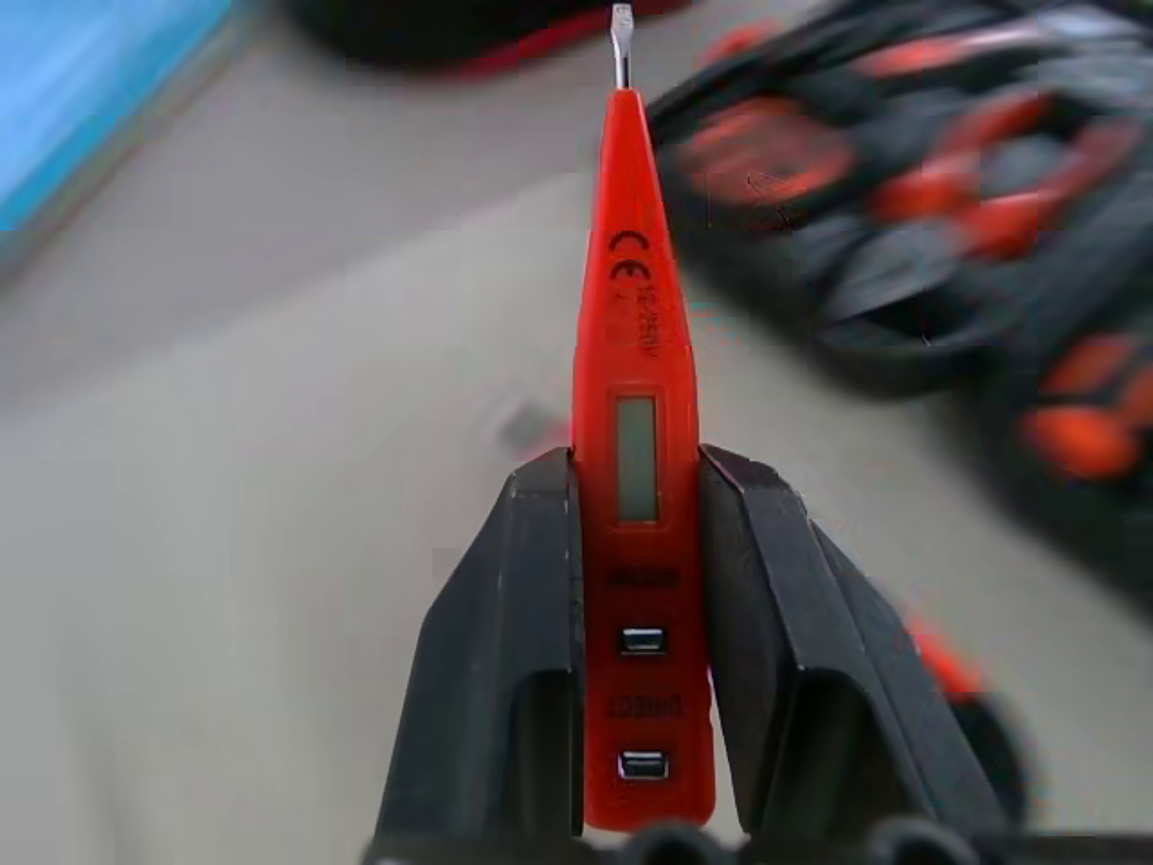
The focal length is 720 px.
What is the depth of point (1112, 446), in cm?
17.0
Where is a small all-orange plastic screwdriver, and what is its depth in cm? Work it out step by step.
Location: (636, 433)
Opposite edges: (573, 419), (696, 414)
Size in pixels = sqrt((696 - 573)^2 + (419 - 414)^2) = 123 px
True size: about 1.5 cm
Depth = focal length * true size / size in pixels = 720 * 1.5 / 123 = 8.8 cm
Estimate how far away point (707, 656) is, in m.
0.086
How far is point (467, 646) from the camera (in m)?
0.063
